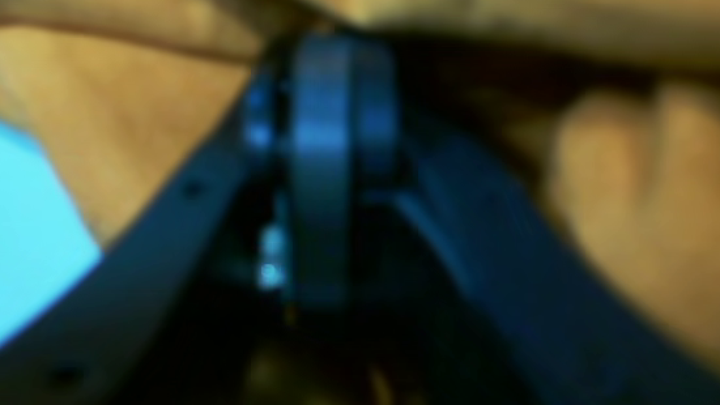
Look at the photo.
Of the two, point (x=660, y=145) and point (x=62, y=80), which is closest to the camera?

Point (x=660, y=145).

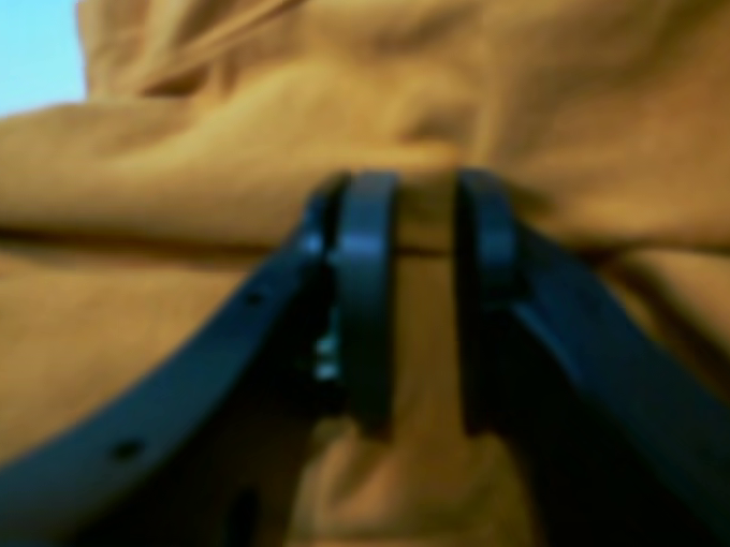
Of the two, point (x=619, y=349) and point (x=405, y=90), which is closest to the camera?

Point (x=619, y=349).

